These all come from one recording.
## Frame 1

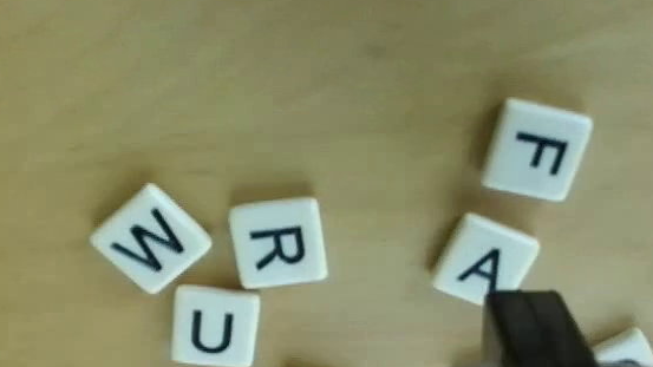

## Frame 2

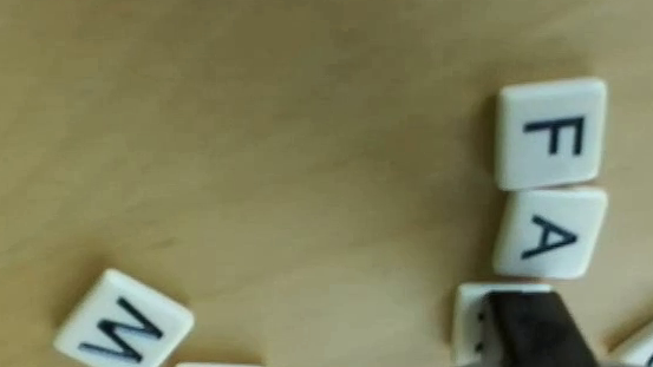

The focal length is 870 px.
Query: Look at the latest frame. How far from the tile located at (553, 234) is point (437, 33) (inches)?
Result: 1.8
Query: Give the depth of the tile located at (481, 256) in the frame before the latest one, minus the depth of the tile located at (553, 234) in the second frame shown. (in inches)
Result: 1.1
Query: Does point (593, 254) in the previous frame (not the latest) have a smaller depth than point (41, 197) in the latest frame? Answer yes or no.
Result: no
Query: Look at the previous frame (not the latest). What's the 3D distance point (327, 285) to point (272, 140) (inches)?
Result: 1.4
